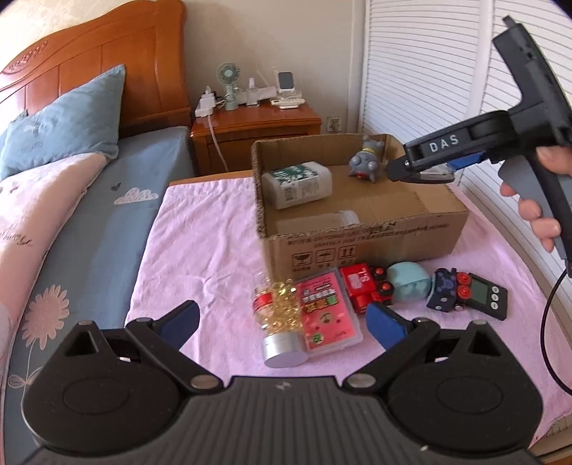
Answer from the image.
The estimated distance from the grey toy dog at column 366, row 163 to the cardboard box at column 358, row 243 is 0.202 metres.
Measured from the camera, the blue toy at column 447, row 288 is 0.251 metres away.
A string stretched from the blue toy at column 447, row 288 to the nightstand at column 257, row 125 would measure 0.825 metres.
Of the cardboard box at column 358, row 243 and the nightstand at column 257, row 125, the lower depth value goes to the cardboard box.
The pink card case at column 327, row 315 and the green label at column 292, row 173 differ in depth, and the closer of them is the pink card case.
Measured in 3D, the distance from the red toy car at column 361, row 286 to the point at column 200, row 86 is 1.181 metres.
The additional distance from the camera to the grey toy dog at column 366, row 163, beyond the black timer at column 486, row 295, is 0.153 metres.
